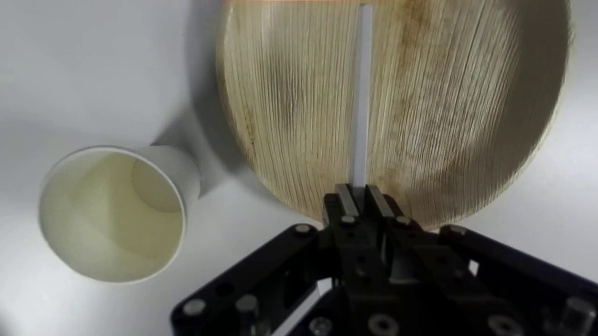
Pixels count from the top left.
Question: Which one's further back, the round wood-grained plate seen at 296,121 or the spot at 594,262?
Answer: spot at 594,262

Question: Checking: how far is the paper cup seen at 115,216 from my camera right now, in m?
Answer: 0.217

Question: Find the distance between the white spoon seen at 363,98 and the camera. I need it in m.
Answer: 0.167

